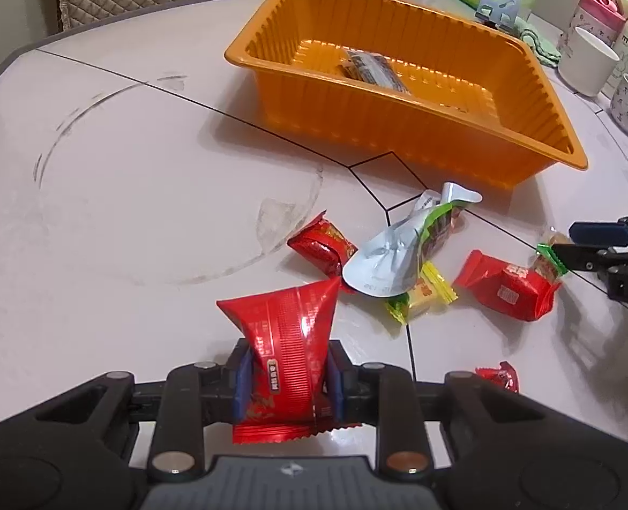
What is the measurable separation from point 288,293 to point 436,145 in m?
0.190

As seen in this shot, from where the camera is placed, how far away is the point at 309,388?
0.137 m

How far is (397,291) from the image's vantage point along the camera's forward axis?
21.1cm

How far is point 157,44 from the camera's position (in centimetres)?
35.4

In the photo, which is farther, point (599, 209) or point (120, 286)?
point (599, 209)

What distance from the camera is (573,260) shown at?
24.4 centimetres

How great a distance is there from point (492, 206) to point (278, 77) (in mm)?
189

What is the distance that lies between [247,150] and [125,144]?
0.312 ft

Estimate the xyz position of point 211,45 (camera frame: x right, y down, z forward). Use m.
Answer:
(-0.103, -0.216, 0.362)

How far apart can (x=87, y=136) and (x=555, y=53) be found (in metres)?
0.651

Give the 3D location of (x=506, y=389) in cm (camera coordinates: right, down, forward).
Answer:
(4.8, 3.3, 8.6)

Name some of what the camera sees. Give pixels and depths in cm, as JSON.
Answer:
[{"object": "red snack packet", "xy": [285, 335], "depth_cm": 14.3}]

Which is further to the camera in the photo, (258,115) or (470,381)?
(258,115)

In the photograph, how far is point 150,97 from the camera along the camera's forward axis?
30.4 cm

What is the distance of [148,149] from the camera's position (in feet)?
0.884

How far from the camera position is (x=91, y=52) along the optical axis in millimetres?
337

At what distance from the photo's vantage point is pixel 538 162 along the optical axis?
0.264m

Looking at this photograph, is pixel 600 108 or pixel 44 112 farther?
pixel 600 108
